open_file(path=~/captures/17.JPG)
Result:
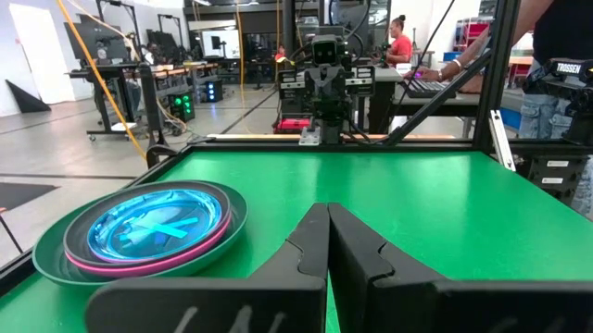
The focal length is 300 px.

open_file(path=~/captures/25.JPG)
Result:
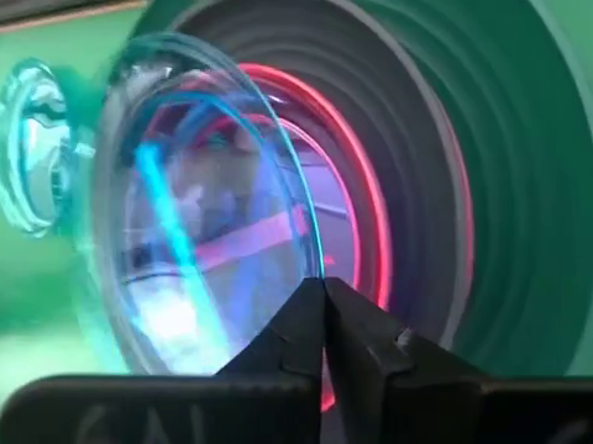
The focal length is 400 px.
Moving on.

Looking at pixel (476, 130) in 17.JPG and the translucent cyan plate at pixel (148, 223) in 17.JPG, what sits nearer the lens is the translucent cyan plate at pixel (148, 223) in 17.JPG.
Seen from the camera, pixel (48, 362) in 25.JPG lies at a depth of 37.6 cm.
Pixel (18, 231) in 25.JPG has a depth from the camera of 39.7 cm.
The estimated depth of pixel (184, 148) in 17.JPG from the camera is 78.4 cm.
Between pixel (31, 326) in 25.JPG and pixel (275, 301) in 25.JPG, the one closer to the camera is pixel (275, 301) in 25.JPG.
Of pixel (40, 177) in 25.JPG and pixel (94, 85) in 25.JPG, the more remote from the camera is pixel (40, 177) in 25.JPG.
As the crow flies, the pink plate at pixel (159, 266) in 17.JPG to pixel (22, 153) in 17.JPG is 429.7 cm.
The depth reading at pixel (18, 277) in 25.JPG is 40.8 cm.
